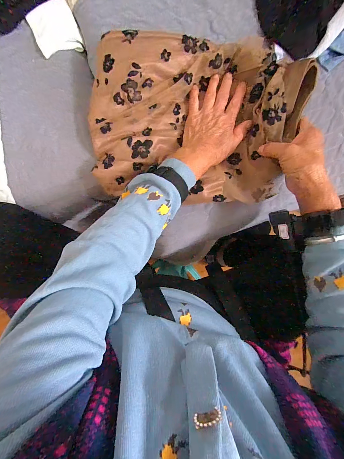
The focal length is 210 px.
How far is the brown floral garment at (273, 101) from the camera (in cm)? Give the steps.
Opposite edges: (92, 88), (314, 88)
Real span ≈ 38.1 cm
Span in the image = 314 - 92 = 222 px
Distance = focal length × real span / span in the image = 210 × 38.1 / 222 = 36.0 cm
